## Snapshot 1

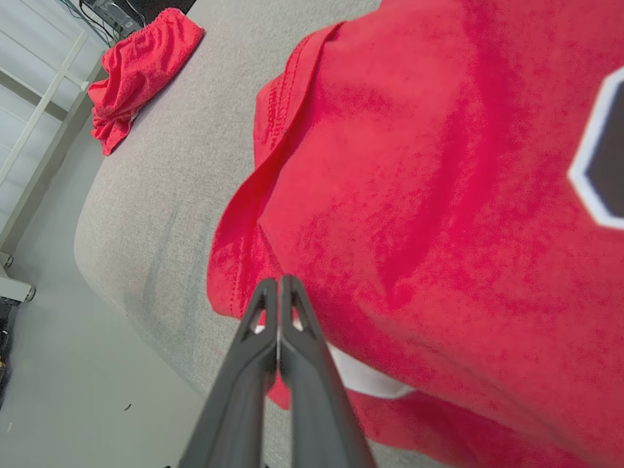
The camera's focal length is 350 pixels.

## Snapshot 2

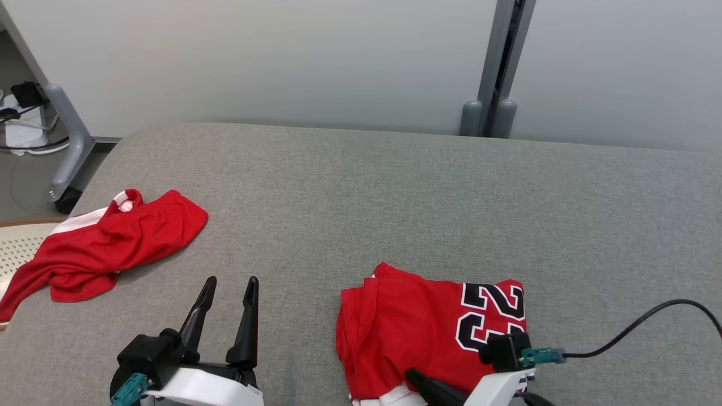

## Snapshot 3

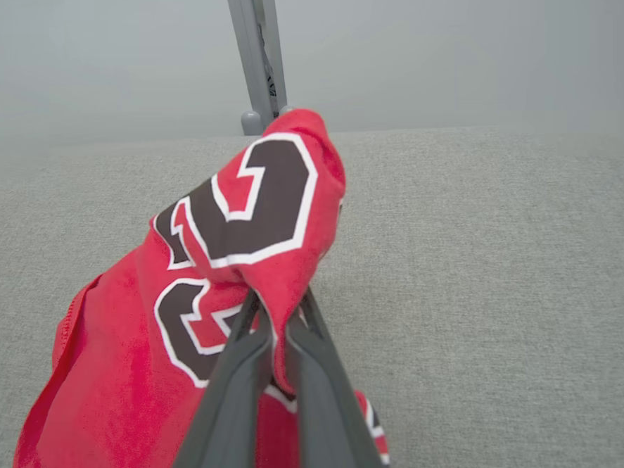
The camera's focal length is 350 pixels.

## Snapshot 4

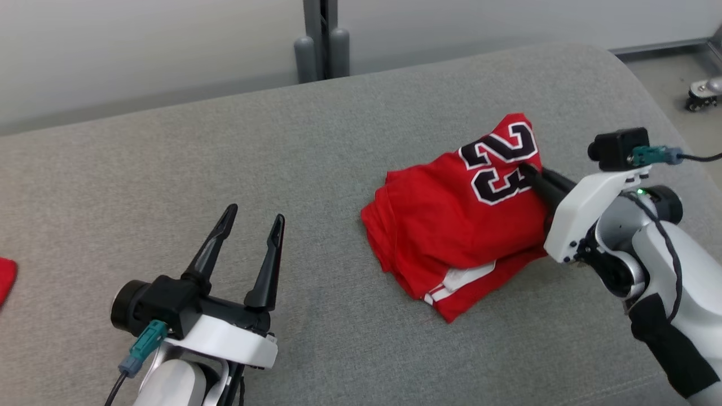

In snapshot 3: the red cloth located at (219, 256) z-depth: 0.091m.
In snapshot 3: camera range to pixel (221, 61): 0.580m.
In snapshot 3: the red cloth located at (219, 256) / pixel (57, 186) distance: 0.352m.
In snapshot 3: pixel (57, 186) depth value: 0.339m.
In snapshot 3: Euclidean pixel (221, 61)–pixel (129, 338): 0.555m.
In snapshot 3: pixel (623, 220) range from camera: 0.278m.
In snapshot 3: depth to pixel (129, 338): 0.141m.
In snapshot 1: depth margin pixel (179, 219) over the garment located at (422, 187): 0.151m.
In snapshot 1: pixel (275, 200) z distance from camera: 0.121m.
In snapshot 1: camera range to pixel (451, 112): 0.103m.
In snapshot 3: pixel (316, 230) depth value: 0.087m.
